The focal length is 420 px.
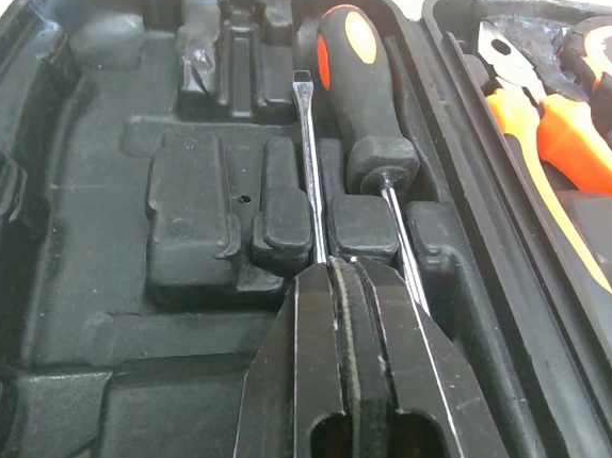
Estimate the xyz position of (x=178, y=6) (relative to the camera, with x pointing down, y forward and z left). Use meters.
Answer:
(-0.093, 0.175, 0.053)

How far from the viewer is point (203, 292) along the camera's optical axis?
11.0 cm

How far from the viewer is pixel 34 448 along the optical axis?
8.6cm

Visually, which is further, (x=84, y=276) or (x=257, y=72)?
(x=257, y=72)

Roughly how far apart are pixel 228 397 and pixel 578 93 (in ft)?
0.587

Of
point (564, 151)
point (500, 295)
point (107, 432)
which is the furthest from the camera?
point (564, 151)

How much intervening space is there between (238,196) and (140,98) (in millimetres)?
63

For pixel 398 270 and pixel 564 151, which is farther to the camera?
pixel 564 151

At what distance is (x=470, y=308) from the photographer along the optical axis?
109 mm

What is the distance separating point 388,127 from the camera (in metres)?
0.137

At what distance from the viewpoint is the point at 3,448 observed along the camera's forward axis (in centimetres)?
8.6

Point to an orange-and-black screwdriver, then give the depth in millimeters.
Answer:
(355, 78), 147 millimeters

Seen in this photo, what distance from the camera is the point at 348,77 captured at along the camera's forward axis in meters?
0.148

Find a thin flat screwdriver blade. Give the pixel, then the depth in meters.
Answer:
[310,152], 0.132 meters

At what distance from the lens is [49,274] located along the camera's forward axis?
11.5 centimetres

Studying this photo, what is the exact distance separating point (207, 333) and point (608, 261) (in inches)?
4.66

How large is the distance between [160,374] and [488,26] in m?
0.199

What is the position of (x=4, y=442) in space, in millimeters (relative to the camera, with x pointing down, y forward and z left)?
(43, 86, 61)

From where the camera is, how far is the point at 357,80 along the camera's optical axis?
147 millimetres
